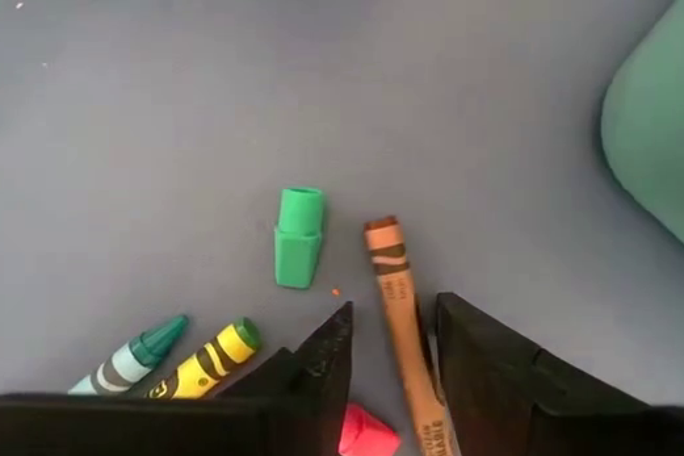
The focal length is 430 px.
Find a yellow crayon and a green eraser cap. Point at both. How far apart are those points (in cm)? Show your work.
Yellow crayon: pixel (206, 362), depth ≈ 9.3 cm
Green eraser cap: pixel (298, 237), depth ≈ 9.3 cm
Gap in the image plane ≈ 3.4 cm
Depth gap = 9.3 - 9.3 = 0.0 cm
Straight-line distance = sqrt(gap in the image plane^2 + depth gap^2) = sqrt(3.4^2 + 0.0^2) = 3.4 cm
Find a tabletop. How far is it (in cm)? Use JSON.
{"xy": [117, 145], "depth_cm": 9.9}
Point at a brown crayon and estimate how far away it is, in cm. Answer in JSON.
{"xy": [401, 309], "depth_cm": 9.9}
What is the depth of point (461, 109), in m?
0.101
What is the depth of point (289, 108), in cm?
10.0
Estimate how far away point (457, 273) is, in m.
0.102
